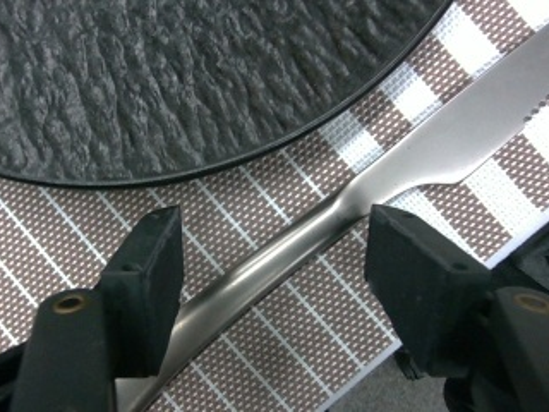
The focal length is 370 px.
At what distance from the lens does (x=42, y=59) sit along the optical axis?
9.5 cm

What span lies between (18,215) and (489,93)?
0.147 meters

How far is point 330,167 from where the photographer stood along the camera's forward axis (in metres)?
0.114

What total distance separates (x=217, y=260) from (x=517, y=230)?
3.57 inches

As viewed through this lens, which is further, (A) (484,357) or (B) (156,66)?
(B) (156,66)

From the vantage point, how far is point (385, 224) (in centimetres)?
8.6

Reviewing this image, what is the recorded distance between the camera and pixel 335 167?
0.114m

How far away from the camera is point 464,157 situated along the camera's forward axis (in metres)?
0.115

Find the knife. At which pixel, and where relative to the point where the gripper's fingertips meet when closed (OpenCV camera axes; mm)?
(433, 145), offset (46, -26, 1)

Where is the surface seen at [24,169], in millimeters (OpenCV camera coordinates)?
(-63, -9, 88)

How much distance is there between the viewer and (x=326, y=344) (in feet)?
0.372

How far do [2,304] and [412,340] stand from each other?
0.115 meters

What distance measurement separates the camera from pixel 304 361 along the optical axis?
4.45 inches

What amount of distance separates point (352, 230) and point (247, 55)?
0.058 metres

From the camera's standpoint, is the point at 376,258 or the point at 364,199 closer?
the point at 376,258

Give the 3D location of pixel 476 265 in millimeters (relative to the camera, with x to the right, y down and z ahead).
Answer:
(36, 11, 70)

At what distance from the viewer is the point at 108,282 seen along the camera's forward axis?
6.4 cm

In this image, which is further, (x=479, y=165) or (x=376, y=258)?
(x=479, y=165)
